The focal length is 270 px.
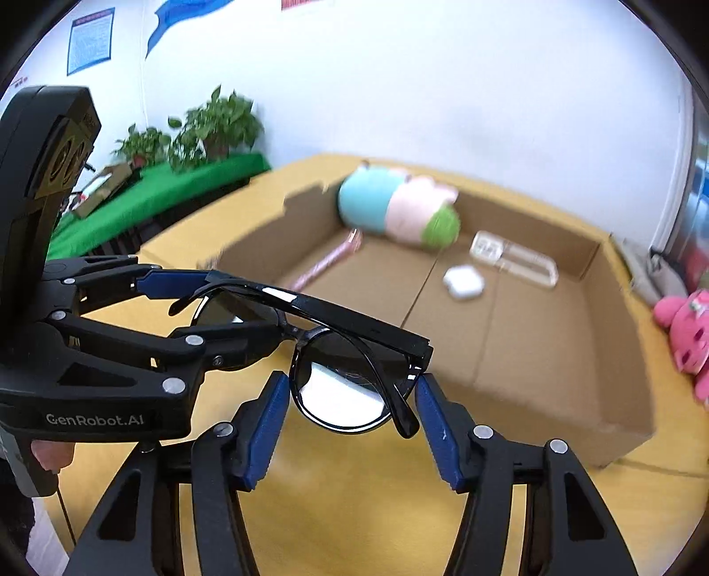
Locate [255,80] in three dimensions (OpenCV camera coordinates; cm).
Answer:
(-42.2, -99.9, 84.5)

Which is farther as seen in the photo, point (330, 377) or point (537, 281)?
point (537, 281)

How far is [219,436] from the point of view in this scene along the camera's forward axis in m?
0.069

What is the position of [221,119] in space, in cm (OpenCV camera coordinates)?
(-53.4, -76.6, 83.5)

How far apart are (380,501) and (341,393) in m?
0.116

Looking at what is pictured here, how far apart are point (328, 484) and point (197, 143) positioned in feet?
4.425

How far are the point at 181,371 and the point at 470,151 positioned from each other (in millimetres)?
927

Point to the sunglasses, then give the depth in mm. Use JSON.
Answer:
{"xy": [346, 355], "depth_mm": 124}

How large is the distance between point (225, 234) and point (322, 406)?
43.4cm

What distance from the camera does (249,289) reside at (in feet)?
0.437

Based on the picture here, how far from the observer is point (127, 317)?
0.297m

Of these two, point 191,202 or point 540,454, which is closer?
point 540,454

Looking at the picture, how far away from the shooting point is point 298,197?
0.335m

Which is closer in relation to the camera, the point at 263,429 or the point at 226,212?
the point at 263,429

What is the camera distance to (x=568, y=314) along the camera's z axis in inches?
11.44

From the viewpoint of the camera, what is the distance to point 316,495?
0.542 feet

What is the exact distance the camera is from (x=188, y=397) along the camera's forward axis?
0.065 metres

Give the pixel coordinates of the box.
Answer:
[611, 310]

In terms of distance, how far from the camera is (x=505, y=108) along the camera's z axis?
55.4cm
